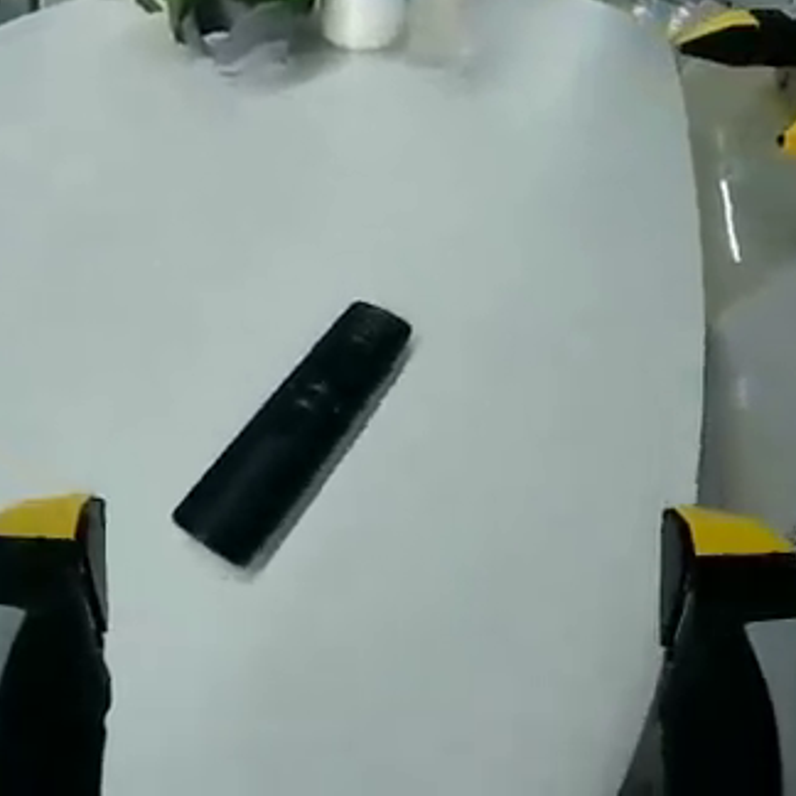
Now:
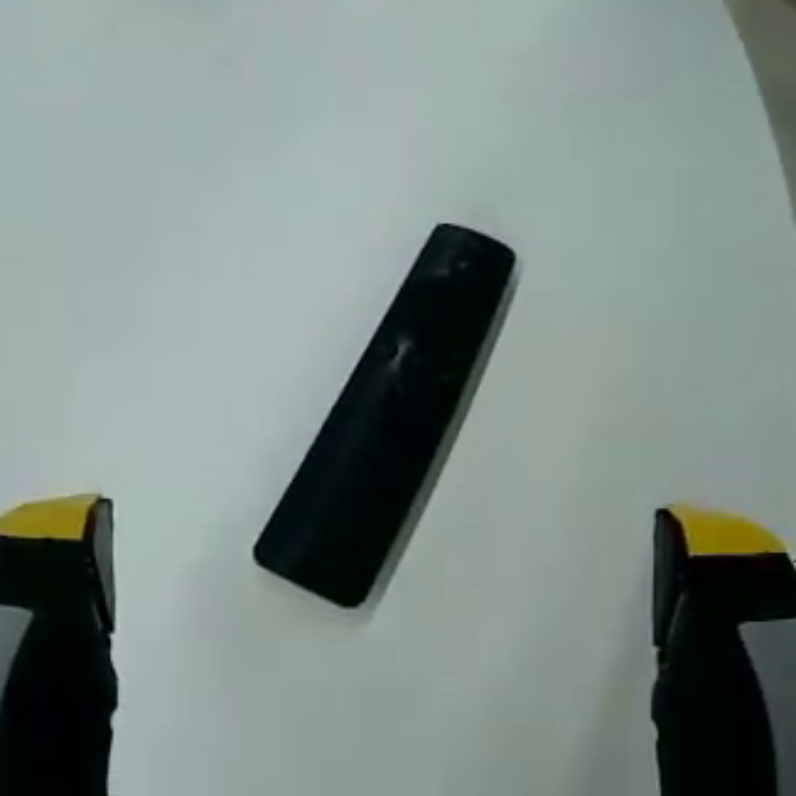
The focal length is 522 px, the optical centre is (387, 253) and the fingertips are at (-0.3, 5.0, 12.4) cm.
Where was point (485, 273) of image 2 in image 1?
[384, 341]
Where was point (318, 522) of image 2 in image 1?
[232, 499]
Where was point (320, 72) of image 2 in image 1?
[291, 177]
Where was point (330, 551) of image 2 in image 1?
[238, 522]
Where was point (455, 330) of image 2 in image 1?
[354, 379]
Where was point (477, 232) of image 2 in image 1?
[384, 309]
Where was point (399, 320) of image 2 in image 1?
[310, 367]
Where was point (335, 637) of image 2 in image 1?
[228, 591]
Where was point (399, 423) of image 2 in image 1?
[301, 439]
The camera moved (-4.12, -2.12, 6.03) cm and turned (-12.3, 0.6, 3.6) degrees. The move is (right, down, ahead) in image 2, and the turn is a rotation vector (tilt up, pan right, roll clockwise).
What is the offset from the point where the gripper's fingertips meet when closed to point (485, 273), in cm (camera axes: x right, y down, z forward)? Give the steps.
Same point in image 1: (384, 341)
Lens distortion: small
Corrected for the turn = (384, 341) rotated by (12.3, -0.6, -3.6) degrees = (381, 228)
Shift in x = 381 - 485 = -104 px
Pixels from centre = 381 - 387 = -6 px
Depth = (focal length * move right - pixels from centre * move ahead) / shift = (522 * (-4.12) - (-6) * 6.03) / (-104) = (-2150.64 - (-36.18)) / (-104) = -2114.46 / (-104) = 20.3 cm
Right of the camera = (x - centre x) * depth / focal length = (485 - 387) * 20.3 / 522 = 3.8 cm
Down from the camera = (y - centre y) * depth / focal length = (273 - 253) * 20.3 / 522 = 0.8 cm
From the fingertips = (right, down, depth) - fingertips = (3.8, 0.8, 20.3) - (-0.3, 5.0, 12.4) = (4.1, -4.2, 7.9) cm
Is that point where the fingertips would close? no
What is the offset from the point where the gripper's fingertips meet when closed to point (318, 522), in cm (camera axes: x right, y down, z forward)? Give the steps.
Same point in image 1: (232, 499)
Lens distortion: noticeable, but triangulation still works here
Corrected for the turn = (232, 499) rotated by (12.3, -0.6, -3.6) degrees = (249, 382)
Shift in y = 382 - 522 = -140 px
Pixels from centre = 382 - 253 = 129 px
Depth = (focal length * move down - pixels from centre * move ahead) / shift = (522 * (-2.12) - 129 * 6.03) / (-140) = (-1106.64 - 777.87) / (-140) = -1884.51 / (-140) = 13.5 cm
Right of the camera ~ -2.0 cm
Down from the camera ~ 7.7 cm
From the fingertips = (right, down, depth) - fingertips = (-2.0, 7.7, 13.5) - (-0.3, 5.0, 12.4) = (-1.7, 2.7, 1.1) cm
Is that point where the fingertips would close? no
